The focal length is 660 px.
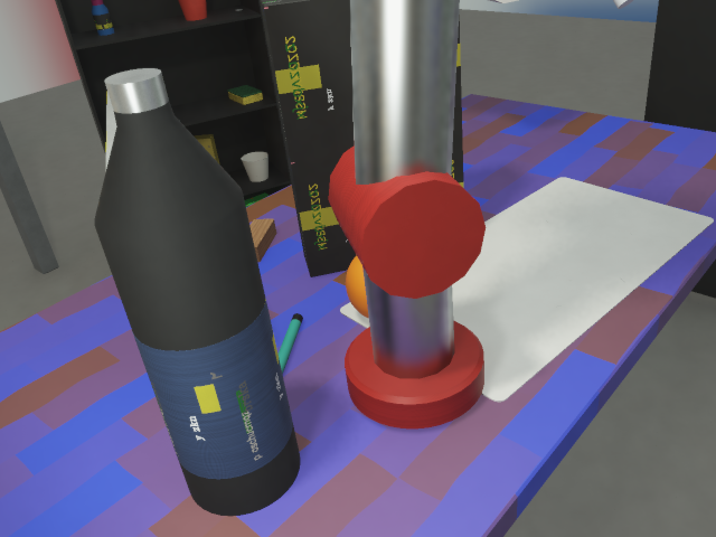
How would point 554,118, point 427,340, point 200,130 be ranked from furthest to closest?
point 200,130 > point 554,118 > point 427,340

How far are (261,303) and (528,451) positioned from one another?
240mm

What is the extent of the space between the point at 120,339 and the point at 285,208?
311mm

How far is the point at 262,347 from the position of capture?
443mm

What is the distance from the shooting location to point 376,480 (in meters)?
0.504

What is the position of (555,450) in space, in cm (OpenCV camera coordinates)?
(15.4, 14.2, 51.3)

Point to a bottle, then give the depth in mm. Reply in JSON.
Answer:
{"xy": [195, 302], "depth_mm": 396}

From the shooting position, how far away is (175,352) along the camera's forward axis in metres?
0.413

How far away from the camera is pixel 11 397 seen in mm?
639

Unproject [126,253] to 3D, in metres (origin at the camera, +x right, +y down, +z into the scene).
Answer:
(-0.130, -0.008, 0.380)

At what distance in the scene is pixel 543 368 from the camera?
58.9 centimetres

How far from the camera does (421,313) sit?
0.510 meters

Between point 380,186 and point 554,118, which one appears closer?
point 380,186

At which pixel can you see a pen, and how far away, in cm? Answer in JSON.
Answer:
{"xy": [289, 340], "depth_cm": 64.9}

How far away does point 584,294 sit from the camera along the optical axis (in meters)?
0.675

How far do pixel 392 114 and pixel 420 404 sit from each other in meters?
0.229

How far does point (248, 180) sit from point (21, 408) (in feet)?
5.571

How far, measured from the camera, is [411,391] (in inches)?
20.90

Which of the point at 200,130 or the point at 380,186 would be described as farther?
the point at 200,130
